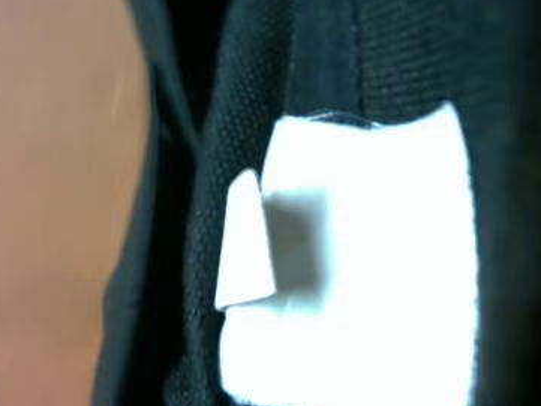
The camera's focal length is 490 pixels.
The spot at pixel (8, 48) sits 0.30 metres from the camera.
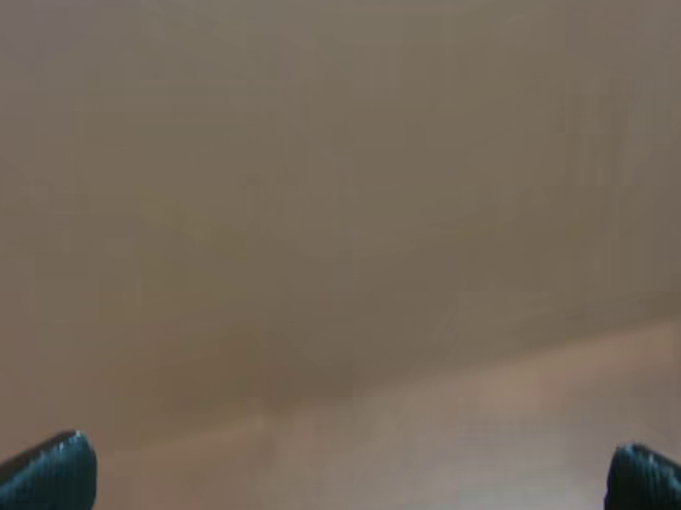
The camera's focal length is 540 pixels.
The spot at pixel (400, 323) sits 0.64 metres from the camera.
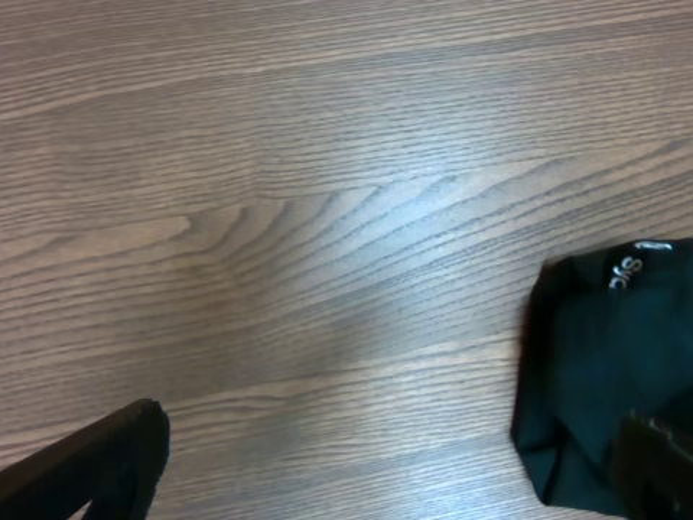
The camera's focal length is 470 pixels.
The spot at pixel (506, 276) sits 0.33 metres from the camera.
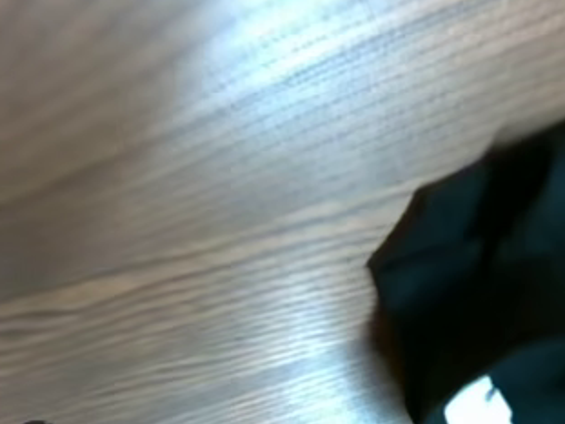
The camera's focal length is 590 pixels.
The spot at pixel (260, 122) sits 0.26 metres from the camera.
